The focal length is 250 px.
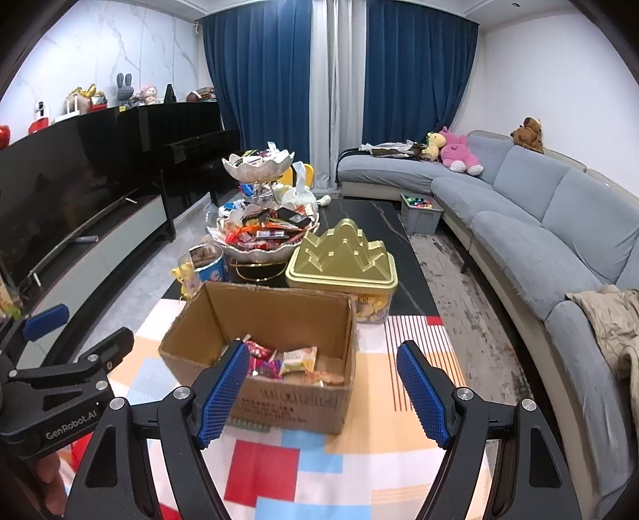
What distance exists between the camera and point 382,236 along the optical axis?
2.563ft

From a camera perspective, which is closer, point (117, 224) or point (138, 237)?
point (117, 224)

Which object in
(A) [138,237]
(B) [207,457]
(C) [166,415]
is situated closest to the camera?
(C) [166,415]

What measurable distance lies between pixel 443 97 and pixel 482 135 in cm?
56.1

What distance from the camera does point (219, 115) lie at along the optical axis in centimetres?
215.6

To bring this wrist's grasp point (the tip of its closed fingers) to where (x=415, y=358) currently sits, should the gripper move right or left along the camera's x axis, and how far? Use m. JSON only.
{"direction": "right", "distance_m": 0.039}

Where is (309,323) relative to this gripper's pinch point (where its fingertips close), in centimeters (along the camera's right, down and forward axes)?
(-2.2, 3.4, 23.4)

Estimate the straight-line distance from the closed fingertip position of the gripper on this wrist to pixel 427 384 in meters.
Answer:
0.061

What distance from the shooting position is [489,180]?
1.618m

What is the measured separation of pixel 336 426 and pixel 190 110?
250.7 centimetres

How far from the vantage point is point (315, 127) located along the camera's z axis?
2.164 m

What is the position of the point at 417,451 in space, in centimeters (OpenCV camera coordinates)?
(13.7, 25.3, 27.0)

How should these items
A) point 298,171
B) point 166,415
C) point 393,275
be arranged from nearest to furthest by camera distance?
point 166,415, point 393,275, point 298,171

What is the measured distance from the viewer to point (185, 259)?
45.0cm

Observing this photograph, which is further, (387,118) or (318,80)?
(387,118)

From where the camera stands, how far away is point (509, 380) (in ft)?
2.308

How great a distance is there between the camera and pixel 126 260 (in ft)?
3.695

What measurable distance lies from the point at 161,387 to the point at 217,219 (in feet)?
1.446

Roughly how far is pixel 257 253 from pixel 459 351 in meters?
0.841

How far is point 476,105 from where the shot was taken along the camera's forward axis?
1833 millimetres

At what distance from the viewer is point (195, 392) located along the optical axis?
0.076 metres

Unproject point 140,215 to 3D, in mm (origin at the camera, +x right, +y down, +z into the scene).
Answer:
(-1152, -379, 1212)

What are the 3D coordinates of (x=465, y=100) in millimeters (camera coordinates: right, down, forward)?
(1559, -1922, 1848)

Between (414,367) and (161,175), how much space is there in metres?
1.871

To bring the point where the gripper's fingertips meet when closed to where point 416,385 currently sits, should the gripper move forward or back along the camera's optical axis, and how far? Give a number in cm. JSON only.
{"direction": "back", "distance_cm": 3.8}

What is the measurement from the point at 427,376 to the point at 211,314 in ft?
1.194

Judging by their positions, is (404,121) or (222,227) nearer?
(222,227)
